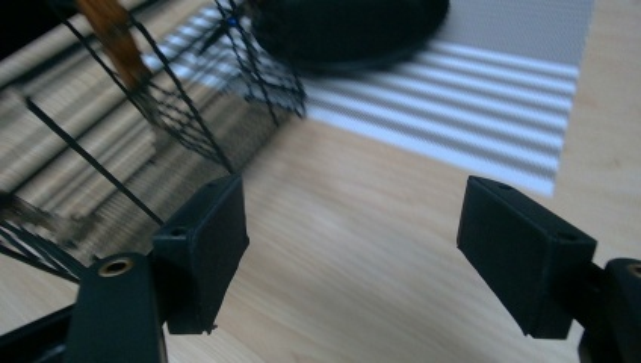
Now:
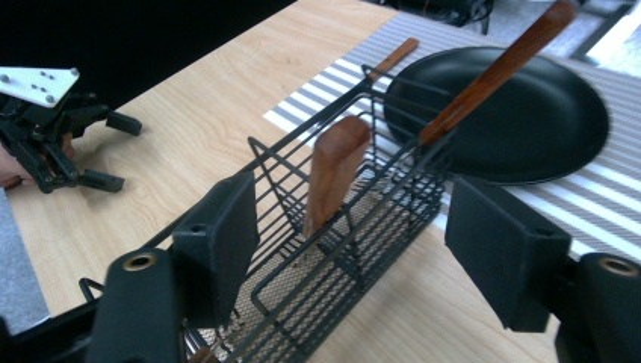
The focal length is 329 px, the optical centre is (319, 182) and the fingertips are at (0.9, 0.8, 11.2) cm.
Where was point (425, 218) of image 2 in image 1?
[290, 109]
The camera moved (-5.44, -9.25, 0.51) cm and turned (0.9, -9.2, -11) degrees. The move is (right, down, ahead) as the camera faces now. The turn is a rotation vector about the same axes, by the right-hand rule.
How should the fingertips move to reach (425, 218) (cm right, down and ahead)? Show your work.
Match in image 1: (290, 109)
Lens distortion: small
With the camera's turn undone = (290, 109) rotated by (-0.9, 9.2, 11) degrees = (357, 115)
Shift in y = 115 - 218 = -103 px
Pixels from centre = 115 - 182 = -67 px
Depth = (focal length * move down - pixels from centre * move ahead) / shift = (329 * (-9.25) - (-67) * 0.51) / (-103) = (-3043.25 - (-34.17)) / (-103) = -3009.08 / (-103) = 29.2 cm
Right of the camera = (x - centre x) * depth / focal length = (425 - 319) * 29.2 / 329 = 9.4 cm
Down from the camera = (y - centre y) * depth / focal length = (218 - 182) * 29.2 / 329 = 3.2 cm
From the fingertips = (right, down, depth) - fingertips = (9.4, 3.2, 29.2) - (0.9, 0.8, 11.2) = (8.5, 2.4, 18.0) cm
If I closed now, would that point be between the fingertips? no
